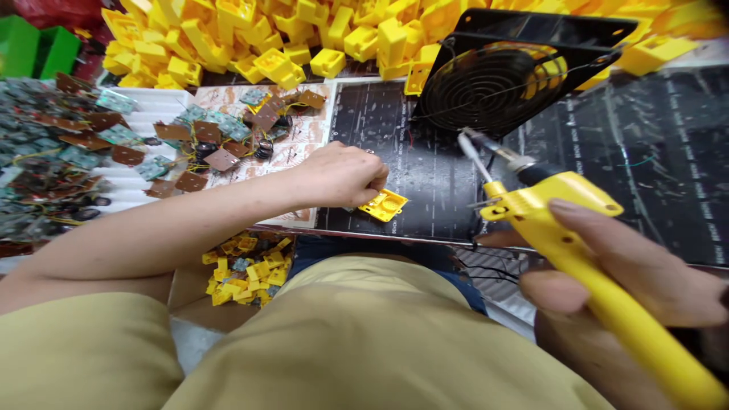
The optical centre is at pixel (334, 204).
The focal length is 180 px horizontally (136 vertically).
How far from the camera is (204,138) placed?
0.266 meters

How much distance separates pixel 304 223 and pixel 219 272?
1.520ft

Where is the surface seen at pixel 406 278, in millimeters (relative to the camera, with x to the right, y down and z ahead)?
(108, 147, 271)

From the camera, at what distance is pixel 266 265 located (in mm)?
461

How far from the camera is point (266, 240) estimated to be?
551 millimetres

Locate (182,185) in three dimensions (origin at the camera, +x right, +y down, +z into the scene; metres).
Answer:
(-0.218, -0.036, 0.262)

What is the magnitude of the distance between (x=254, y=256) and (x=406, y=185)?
18.56 inches

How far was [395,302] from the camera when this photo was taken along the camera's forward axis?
0.175 m

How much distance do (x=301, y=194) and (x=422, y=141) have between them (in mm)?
217

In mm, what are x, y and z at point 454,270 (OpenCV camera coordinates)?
(240, 175, 363)

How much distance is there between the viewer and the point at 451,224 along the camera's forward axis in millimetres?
222

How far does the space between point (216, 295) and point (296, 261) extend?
1.106ft

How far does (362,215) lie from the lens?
24.0cm

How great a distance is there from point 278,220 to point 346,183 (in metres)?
0.149

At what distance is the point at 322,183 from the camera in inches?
5.48

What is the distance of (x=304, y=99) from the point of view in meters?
0.274

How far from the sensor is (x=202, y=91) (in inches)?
13.48
